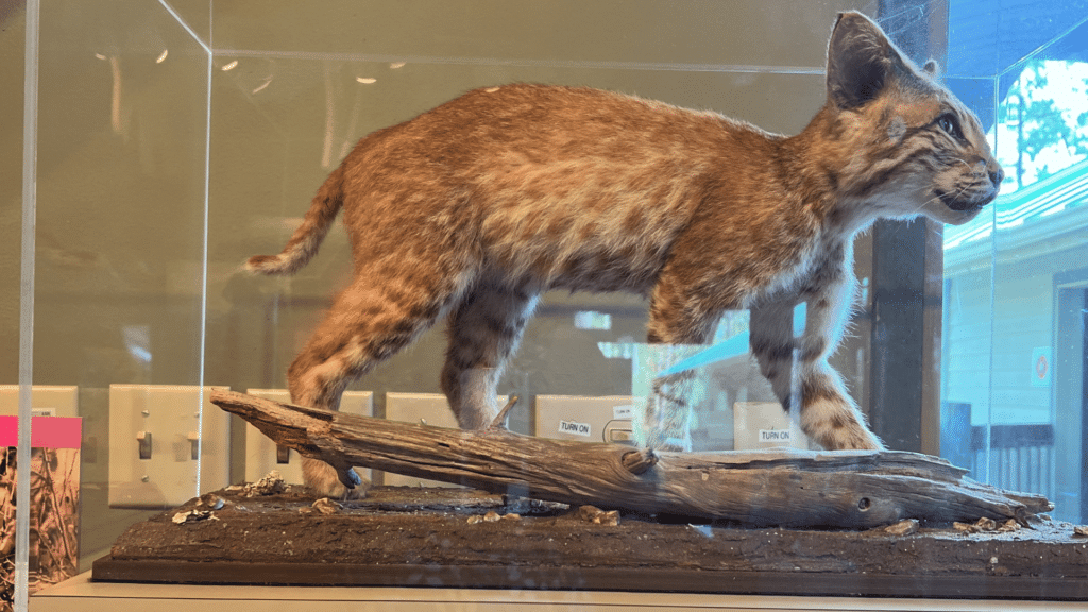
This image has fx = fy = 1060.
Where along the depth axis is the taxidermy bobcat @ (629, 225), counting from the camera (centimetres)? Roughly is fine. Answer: 87 cm
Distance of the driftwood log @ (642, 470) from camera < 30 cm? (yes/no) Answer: no
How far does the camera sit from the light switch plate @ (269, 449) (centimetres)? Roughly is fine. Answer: 92 cm
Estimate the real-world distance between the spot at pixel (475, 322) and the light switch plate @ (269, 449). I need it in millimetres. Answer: 212 mm
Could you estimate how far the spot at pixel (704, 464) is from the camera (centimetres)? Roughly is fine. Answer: 79 cm
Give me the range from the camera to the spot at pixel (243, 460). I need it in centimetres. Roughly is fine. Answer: 92 cm
